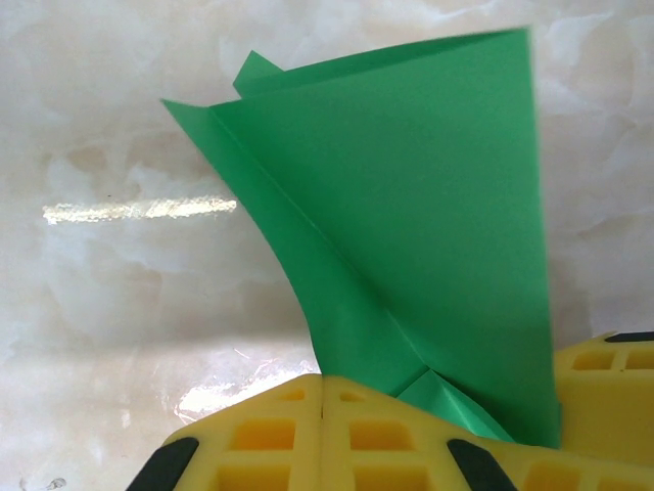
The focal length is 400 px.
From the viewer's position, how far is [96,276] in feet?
0.391

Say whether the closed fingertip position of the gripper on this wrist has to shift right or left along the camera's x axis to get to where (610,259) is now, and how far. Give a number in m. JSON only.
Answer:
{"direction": "right", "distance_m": 0.098}

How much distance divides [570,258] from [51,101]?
0.166m

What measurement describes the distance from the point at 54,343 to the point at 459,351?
0.388 ft

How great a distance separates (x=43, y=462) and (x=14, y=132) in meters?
0.102

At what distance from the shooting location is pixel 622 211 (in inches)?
5.26

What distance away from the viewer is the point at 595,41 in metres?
0.123

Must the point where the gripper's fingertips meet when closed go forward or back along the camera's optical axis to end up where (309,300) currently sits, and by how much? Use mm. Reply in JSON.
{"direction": "forward", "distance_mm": 27}

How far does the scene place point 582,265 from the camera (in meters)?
0.135

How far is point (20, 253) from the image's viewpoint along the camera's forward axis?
0.380ft

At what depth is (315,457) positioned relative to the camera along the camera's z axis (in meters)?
0.059

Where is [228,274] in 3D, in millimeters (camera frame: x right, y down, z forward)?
(-28, 8, 123)

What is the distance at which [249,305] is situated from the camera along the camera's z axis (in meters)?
0.125

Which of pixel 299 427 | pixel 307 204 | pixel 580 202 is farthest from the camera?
pixel 580 202

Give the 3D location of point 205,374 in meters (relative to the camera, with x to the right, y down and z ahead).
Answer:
(-0.037, 0.040, 0.128)

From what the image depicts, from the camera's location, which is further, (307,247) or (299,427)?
(307,247)

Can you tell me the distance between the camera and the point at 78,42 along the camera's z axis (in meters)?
0.108

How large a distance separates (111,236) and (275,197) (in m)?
0.050

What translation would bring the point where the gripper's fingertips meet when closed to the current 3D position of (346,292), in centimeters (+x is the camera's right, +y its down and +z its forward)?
(0.7, -2.2, 2.5)

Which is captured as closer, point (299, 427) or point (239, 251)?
point (299, 427)

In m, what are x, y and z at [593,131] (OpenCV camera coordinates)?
(0.088, -0.038, 0.128)

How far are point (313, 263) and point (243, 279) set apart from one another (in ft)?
0.074

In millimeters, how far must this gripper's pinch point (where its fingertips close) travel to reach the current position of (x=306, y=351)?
37

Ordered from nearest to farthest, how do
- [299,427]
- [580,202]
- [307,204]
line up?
[299,427] < [307,204] < [580,202]

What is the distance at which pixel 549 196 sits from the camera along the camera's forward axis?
0.130 metres
